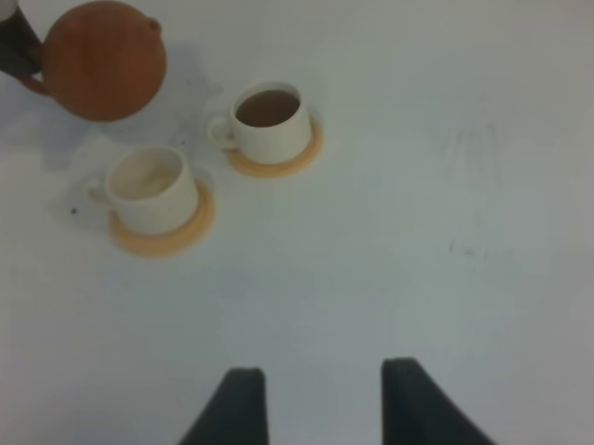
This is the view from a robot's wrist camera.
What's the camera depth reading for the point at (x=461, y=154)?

The depth is 476 millimeters.

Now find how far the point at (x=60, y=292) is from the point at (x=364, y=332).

Best guess: 199 millimeters.

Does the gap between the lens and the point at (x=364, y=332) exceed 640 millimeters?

no

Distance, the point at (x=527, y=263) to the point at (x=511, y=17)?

About 253 millimeters apart.

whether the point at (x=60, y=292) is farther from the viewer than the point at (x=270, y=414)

yes

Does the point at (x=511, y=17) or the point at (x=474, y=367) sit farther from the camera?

It would be the point at (x=511, y=17).

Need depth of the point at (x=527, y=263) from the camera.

I'd say 411 millimeters.

